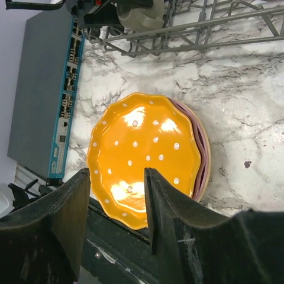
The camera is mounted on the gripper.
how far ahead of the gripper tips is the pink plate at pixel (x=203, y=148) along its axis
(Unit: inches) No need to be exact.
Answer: ~4 in
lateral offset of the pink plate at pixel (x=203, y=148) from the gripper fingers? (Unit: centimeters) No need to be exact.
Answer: Right 10 cm
